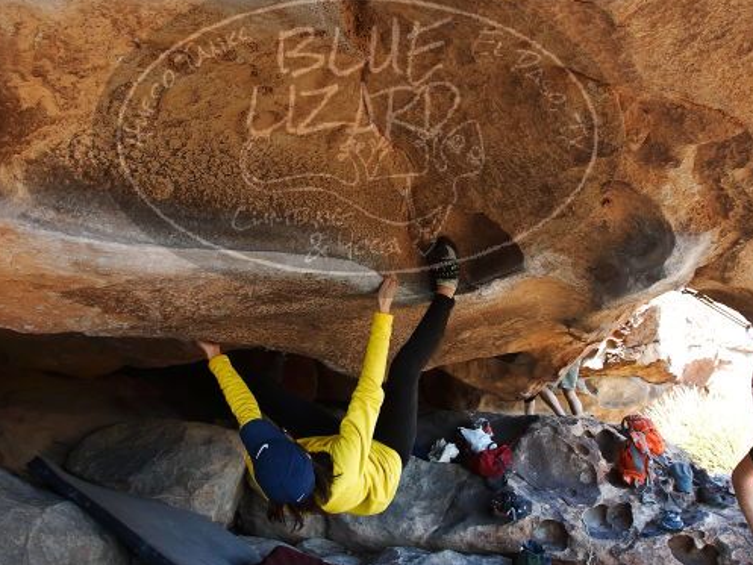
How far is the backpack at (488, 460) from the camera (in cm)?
470.7
